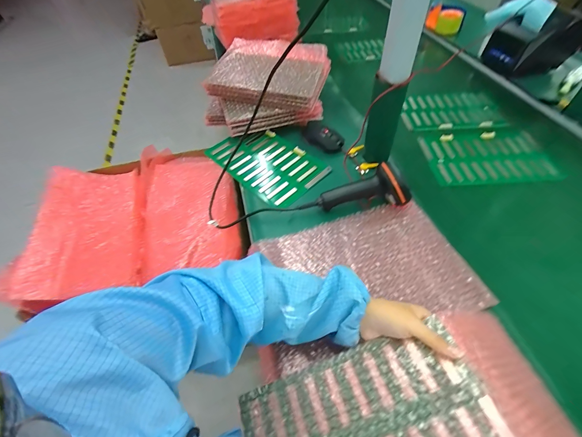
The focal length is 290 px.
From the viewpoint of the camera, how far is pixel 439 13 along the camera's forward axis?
1233 millimetres

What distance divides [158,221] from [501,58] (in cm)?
119.8

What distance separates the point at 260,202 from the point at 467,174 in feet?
1.540

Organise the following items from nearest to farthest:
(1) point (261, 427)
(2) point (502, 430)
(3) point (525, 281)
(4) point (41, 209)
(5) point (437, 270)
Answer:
1. (2) point (502, 430)
2. (1) point (261, 427)
3. (5) point (437, 270)
4. (3) point (525, 281)
5. (4) point (41, 209)

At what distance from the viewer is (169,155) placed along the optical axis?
38.87 inches

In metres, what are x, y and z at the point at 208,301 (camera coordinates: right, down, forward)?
(-0.098, 0.100, 0.343)

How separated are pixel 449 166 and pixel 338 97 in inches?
15.50

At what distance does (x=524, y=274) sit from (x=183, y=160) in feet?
3.225

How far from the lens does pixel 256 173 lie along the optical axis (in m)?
0.673

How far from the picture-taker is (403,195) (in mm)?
577

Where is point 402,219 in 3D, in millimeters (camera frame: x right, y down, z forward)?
(217, 1, 558)

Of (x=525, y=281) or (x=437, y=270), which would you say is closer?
(x=437, y=270)

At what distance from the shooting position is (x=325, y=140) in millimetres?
705

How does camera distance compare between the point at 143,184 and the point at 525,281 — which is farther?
the point at 143,184

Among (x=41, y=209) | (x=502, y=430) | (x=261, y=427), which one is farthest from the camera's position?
(x=41, y=209)

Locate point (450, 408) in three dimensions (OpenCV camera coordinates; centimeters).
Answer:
(16.5, 19.7, 29.7)

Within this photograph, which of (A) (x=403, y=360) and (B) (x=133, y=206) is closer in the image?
(A) (x=403, y=360)

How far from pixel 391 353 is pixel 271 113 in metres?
0.586

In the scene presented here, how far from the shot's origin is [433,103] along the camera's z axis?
0.856 meters

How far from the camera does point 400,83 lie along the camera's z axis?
51.6 centimetres

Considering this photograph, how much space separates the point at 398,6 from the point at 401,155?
35.9 cm

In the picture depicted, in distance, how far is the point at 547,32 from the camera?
2.843 feet

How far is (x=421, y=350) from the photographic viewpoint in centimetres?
33.2
